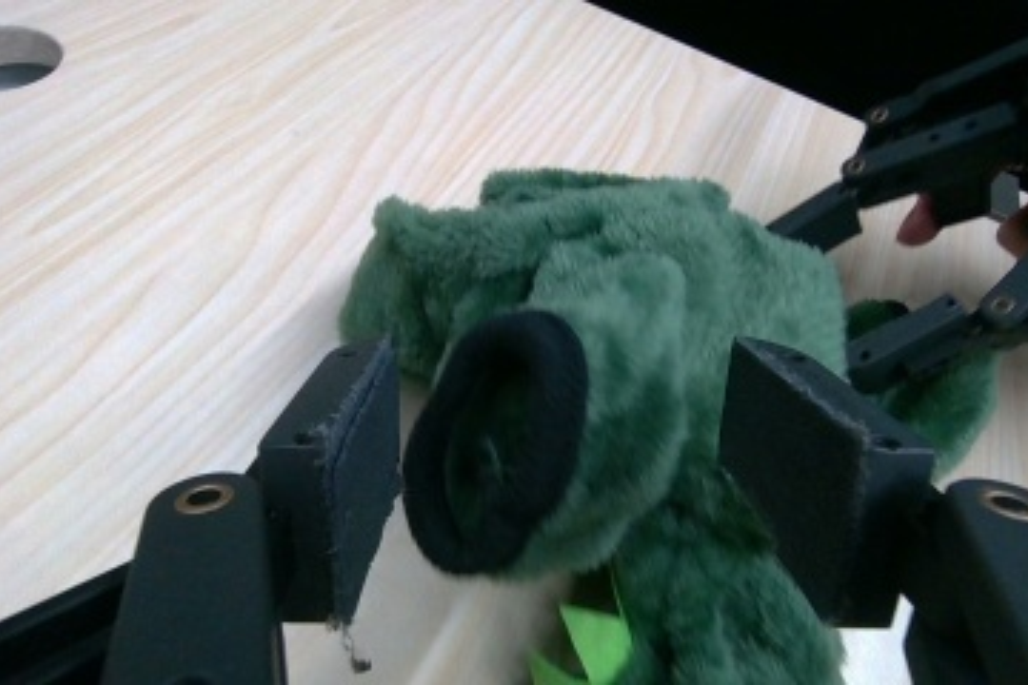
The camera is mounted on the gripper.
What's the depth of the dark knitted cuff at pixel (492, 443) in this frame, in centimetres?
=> Approx. 12.1 centimetres.
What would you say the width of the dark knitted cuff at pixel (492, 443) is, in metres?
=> Approx. 0.028 metres.
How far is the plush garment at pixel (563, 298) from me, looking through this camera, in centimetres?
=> Approx. 13.2 centimetres.
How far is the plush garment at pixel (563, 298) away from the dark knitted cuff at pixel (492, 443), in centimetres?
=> Approx. 3.5 centimetres.
